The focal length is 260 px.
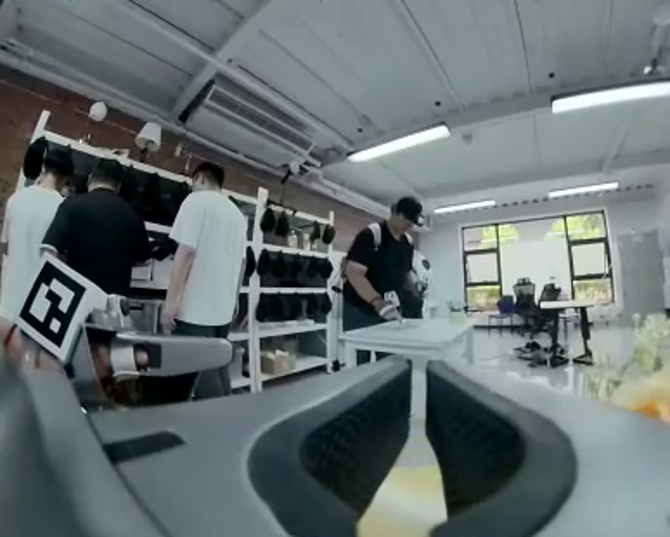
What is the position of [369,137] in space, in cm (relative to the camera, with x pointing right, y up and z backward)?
(38.6, 173.1, -319.8)

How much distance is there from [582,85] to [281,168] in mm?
3859

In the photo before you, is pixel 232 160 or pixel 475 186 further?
pixel 475 186

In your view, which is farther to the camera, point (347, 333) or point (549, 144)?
point (549, 144)

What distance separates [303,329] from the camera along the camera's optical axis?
3.242 metres

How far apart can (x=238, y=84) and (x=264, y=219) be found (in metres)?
1.398

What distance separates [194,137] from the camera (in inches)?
109.65

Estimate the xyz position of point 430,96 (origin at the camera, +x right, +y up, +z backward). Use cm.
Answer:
(89.1, 179.9, -221.4)

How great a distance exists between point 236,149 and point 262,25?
1854mm

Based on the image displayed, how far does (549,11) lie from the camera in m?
0.885

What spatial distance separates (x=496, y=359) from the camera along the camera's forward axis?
10.491 feet

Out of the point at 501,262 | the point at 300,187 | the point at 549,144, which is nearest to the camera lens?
the point at 549,144

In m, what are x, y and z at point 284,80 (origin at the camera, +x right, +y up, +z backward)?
(-0.619, 1.830, -2.309)

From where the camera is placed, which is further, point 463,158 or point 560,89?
point 463,158

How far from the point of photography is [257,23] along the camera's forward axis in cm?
145.0

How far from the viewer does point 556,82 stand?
4.904ft

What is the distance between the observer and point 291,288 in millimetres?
3103

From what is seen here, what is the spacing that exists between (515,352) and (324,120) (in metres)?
4.276

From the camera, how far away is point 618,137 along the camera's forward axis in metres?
1.805

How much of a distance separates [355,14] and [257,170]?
7.800ft

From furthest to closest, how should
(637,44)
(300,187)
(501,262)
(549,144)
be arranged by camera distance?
(501,262) > (300,187) > (549,144) > (637,44)

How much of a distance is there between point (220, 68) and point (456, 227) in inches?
193.57

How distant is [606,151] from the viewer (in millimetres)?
2226
